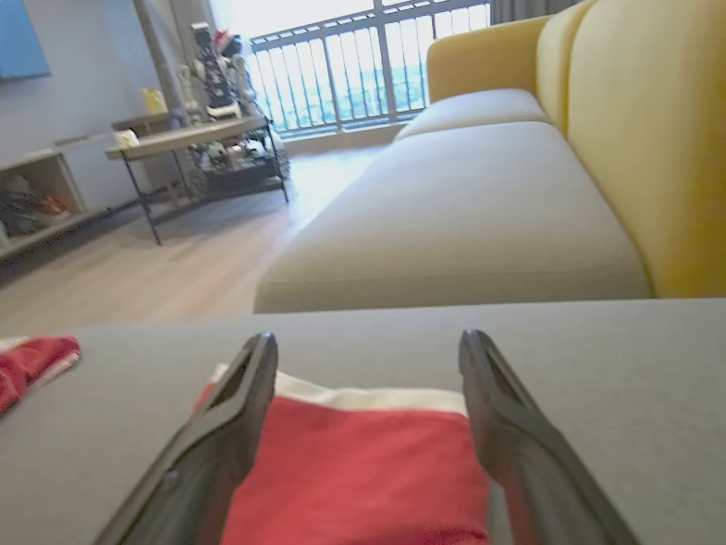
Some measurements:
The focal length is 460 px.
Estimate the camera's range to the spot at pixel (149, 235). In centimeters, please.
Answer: It's roughly 245 cm from the lens.
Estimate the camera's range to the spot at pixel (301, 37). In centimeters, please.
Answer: It's roughly 388 cm from the lens.
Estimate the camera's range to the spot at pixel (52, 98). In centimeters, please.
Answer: It's roughly 272 cm from the lens.
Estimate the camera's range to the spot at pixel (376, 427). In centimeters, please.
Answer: It's roughly 22 cm from the lens.
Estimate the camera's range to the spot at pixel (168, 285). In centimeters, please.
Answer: It's roughly 172 cm from the lens.
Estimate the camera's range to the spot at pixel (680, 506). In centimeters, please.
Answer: It's roughly 21 cm from the lens.
